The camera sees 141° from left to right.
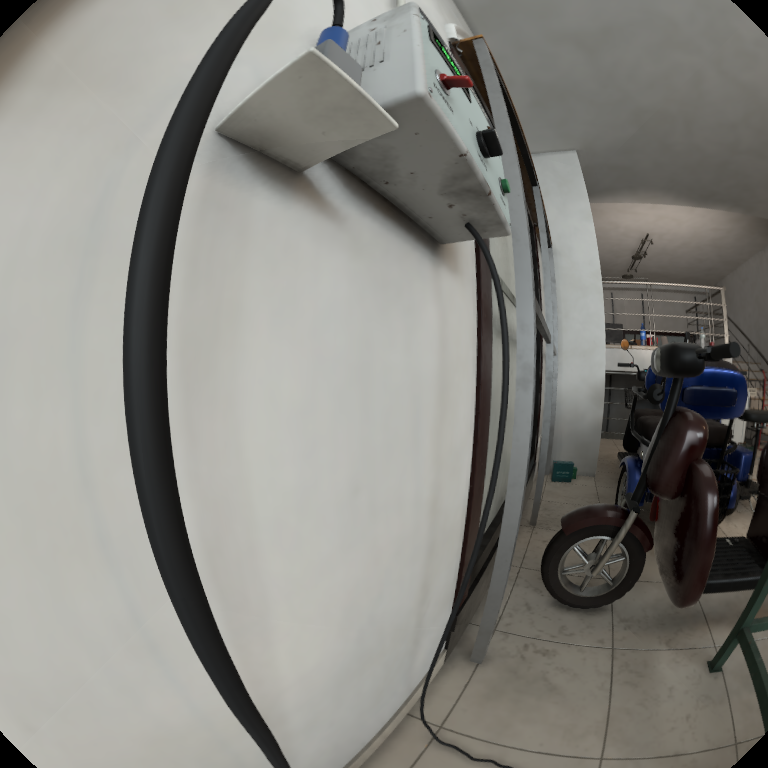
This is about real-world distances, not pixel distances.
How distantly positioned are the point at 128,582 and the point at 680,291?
10724 millimetres

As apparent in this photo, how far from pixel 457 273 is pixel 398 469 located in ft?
1.202

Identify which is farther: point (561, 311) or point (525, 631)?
point (561, 311)

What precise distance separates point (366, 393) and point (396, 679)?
607 millimetres

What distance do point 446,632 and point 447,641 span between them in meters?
0.434

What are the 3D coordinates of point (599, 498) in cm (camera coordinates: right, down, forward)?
(160.7, 85.4, 183.2)

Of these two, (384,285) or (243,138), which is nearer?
(243,138)

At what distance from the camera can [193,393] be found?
0.553ft

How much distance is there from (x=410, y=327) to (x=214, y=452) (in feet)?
0.930

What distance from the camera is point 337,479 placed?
0.942 feet

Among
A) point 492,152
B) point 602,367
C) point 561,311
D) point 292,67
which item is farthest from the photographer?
point 561,311

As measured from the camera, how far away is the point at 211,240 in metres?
0.168

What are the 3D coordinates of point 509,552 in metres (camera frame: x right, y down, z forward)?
(0.307, 0.412, 0.644)

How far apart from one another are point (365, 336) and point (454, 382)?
26.7 cm

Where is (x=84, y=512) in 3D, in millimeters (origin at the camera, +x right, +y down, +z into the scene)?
(-164, 70, 103)

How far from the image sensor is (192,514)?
164mm

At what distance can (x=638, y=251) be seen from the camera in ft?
14.860

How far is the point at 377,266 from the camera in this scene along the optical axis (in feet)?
1.073

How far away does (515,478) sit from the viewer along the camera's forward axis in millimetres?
644

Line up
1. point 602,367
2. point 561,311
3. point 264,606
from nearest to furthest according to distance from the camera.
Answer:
1. point 264,606
2. point 602,367
3. point 561,311

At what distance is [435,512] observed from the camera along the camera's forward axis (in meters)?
0.501

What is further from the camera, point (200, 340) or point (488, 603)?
point (488, 603)

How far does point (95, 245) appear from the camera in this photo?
10.5 cm
